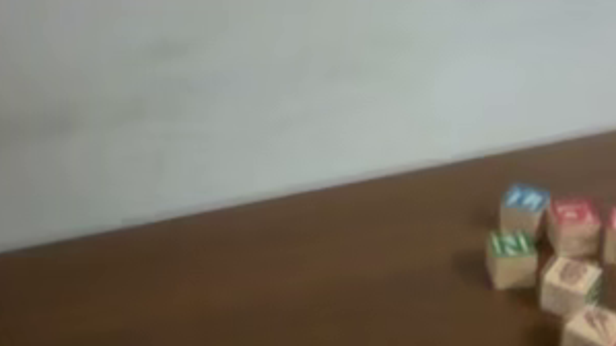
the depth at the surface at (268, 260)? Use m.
0.59
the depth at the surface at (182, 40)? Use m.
0.58
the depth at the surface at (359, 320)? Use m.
0.51
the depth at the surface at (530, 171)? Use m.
0.65
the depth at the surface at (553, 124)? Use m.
0.69
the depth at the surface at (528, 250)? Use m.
0.51
